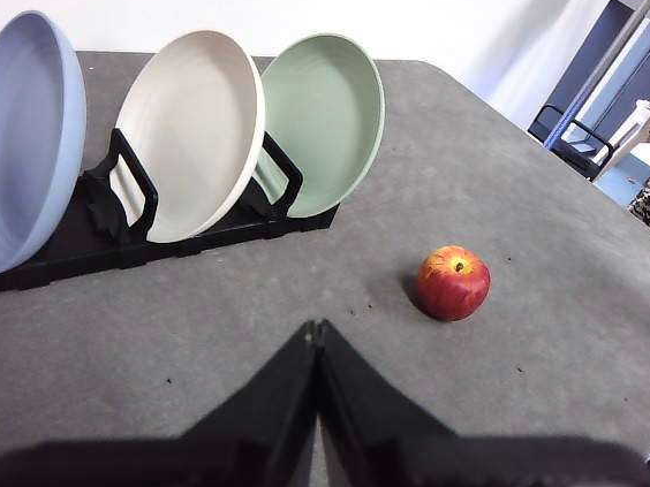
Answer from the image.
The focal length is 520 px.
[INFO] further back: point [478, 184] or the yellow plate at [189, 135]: point [478, 184]
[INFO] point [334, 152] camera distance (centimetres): 56.0
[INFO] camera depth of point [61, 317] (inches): 16.5
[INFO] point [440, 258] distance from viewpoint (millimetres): 542
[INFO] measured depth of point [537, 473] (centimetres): 5.3
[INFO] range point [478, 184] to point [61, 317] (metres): 0.617
